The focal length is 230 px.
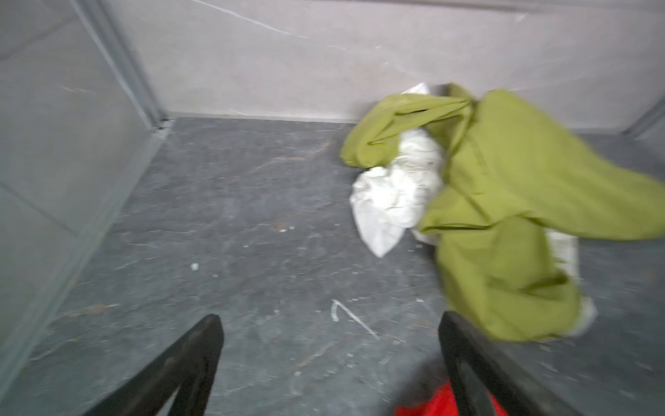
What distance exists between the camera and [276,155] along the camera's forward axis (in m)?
0.47

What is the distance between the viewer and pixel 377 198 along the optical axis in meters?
0.37

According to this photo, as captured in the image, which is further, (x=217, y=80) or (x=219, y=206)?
(x=217, y=80)

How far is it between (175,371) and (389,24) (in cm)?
52.5

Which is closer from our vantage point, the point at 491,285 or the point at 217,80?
the point at 491,285

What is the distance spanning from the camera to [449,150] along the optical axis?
36.9 centimetres

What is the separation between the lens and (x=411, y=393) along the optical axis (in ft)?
0.85

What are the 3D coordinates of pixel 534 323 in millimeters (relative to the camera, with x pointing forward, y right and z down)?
(267, 232, 136)

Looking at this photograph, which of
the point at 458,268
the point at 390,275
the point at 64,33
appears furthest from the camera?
the point at 64,33

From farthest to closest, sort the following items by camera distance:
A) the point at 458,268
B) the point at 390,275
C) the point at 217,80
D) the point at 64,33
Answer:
1. the point at 217,80
2. the point at 64,33
3. the point at 390,275
4. the point at 458,268

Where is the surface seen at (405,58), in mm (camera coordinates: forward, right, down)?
(475, 149, -265)

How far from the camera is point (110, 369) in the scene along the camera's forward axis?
0.842 feet

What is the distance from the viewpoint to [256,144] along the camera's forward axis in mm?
482

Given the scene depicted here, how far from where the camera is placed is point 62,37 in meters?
0.36

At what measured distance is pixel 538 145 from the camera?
353 mm

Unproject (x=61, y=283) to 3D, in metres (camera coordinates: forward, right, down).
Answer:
(0.350, -0.408, 0.121)

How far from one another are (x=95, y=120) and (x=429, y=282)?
0.62m

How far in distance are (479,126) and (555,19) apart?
29.9 cm

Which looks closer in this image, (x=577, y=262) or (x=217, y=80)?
(x=577, y=262)

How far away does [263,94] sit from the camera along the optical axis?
52.5cm

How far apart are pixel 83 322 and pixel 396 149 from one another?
0.50 metres

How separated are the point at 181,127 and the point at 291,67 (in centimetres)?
26.4

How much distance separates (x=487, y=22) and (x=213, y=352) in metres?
0.60
